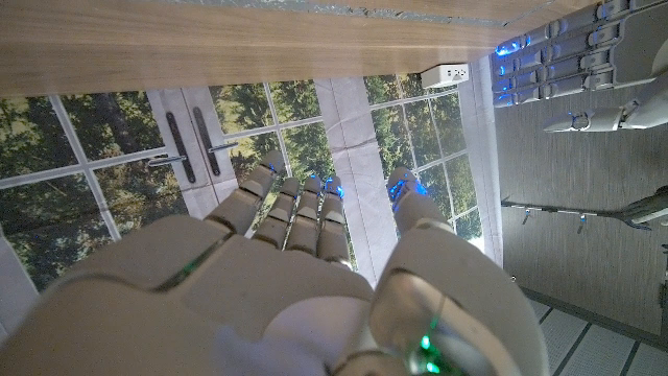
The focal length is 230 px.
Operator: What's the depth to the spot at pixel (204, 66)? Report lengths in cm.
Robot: 36 centimetres.
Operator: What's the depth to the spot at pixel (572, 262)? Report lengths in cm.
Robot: 154 centimetres.
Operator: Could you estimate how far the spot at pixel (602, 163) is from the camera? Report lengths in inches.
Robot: 52 inches.
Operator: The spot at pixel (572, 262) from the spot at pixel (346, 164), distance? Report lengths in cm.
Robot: 185 centimetres.
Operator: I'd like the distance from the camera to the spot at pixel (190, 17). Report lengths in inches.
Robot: 10 inches.
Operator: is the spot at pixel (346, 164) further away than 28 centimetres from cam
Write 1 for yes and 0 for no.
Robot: 1
